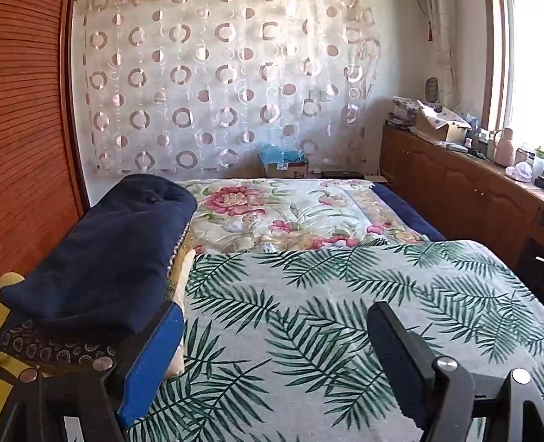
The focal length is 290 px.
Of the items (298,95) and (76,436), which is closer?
(76,436)

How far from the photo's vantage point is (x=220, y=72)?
5.672ft

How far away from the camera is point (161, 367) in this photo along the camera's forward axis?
0.083 metres

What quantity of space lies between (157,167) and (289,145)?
3.171 feet

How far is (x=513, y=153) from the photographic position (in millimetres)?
1126

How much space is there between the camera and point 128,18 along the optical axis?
139.7cm

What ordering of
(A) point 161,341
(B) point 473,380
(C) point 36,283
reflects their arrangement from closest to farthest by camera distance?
(B) point 473,380
(A) point 161,341
(C) point 36,283

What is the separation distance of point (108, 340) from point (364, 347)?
0.244m

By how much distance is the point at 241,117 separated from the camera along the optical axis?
189.8 centimetres

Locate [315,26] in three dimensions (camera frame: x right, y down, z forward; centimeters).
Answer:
(29.8, -136.5, 165.4)

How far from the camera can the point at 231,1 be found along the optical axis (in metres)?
1.496

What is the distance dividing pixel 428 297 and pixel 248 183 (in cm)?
112.8

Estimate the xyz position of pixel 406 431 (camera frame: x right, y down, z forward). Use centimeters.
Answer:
(11.6, 18.0, 17.7)

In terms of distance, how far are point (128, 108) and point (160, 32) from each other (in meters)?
0.571

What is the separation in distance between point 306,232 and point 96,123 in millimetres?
1719

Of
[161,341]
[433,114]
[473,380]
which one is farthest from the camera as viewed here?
[433,114]

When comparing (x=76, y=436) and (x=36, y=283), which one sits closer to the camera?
(x=76, y=436)

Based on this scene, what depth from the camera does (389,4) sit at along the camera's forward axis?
1599 mm

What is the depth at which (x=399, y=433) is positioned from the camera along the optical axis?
0.177 meters

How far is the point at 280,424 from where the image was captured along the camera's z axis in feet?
0.636

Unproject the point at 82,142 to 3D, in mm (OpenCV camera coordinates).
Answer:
(-1402, -596, 1735)

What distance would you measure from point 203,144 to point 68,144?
1.078 metres

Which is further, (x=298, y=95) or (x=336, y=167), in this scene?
(x=336, y=167)
